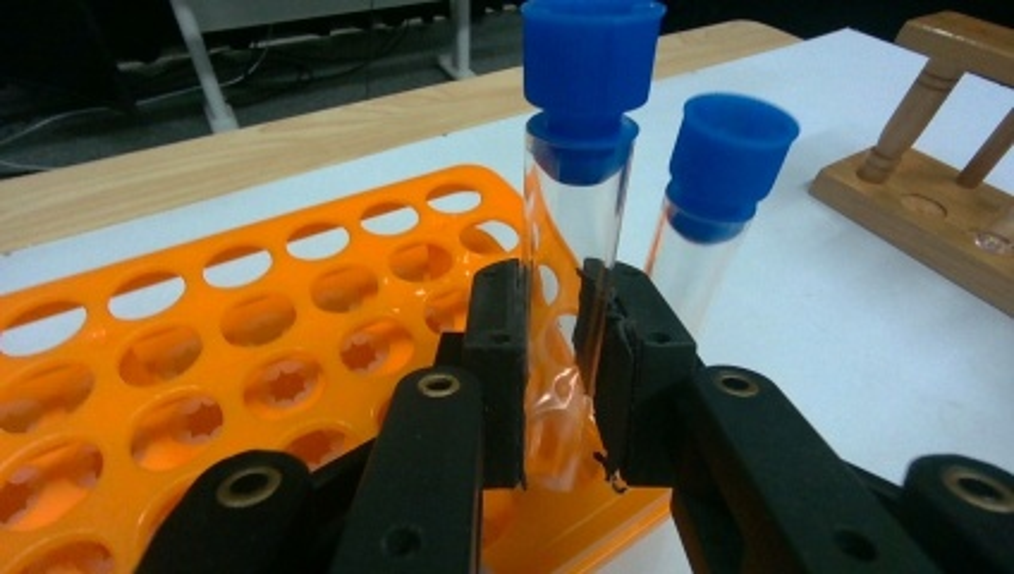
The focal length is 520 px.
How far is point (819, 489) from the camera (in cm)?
5.2
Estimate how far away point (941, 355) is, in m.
0.198
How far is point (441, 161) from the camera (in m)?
0.272
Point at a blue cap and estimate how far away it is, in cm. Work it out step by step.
Position in the image: (737, 132)
Opposite edges: (684, 233), (752, 99)
Size in pixels = sqrt((752 - 684)**2 + (233 - 99)**2) = 150 px
Real size ~ 2.2 cm
Depth = focal length * real size / size in pixels = 520 * 2.2 / 150 = 7.6 cm
